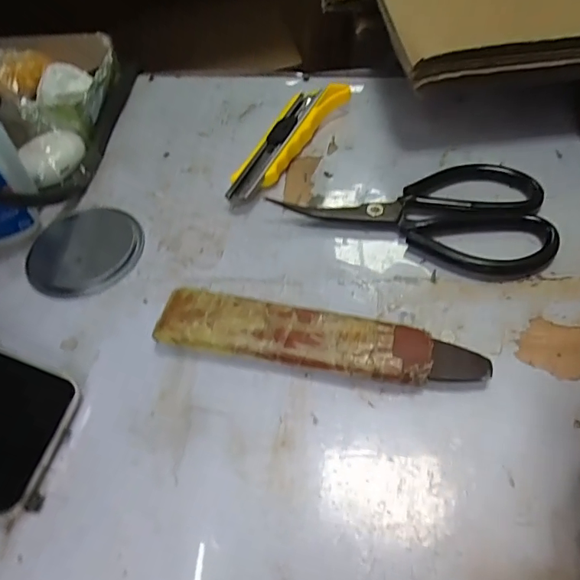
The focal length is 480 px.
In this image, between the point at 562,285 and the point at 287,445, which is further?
the point at 562,285

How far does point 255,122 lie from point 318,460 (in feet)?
1.00

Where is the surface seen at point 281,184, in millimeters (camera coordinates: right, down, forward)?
(-7, -83, 376)

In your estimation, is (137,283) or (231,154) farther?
(231,154)

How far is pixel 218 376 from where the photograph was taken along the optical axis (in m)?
0.28

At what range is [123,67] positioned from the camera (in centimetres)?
48.2

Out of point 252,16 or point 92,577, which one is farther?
point 252,16

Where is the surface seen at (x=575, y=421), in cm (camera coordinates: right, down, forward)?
(14.7, 6.8, 24.9)

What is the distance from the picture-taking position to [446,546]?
0.724ft

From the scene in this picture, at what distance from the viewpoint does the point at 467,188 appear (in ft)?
1.16

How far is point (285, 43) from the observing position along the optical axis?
3.212 feet

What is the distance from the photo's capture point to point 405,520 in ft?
0.75

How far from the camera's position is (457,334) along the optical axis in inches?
11.17

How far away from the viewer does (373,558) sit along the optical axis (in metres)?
0.22

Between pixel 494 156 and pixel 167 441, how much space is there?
309mm

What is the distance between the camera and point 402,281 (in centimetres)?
30.9

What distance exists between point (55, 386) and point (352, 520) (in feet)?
0.57

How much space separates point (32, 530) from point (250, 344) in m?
0.14

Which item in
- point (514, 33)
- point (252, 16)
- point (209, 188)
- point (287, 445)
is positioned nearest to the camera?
point (287, 445)

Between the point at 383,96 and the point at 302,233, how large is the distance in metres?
0.18

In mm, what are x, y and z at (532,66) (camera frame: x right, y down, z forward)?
(170, -157, 334)

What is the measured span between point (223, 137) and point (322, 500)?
0.31 m

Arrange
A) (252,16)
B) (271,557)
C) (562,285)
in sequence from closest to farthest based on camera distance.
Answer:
(271,557) → (562,285) → (252,16)
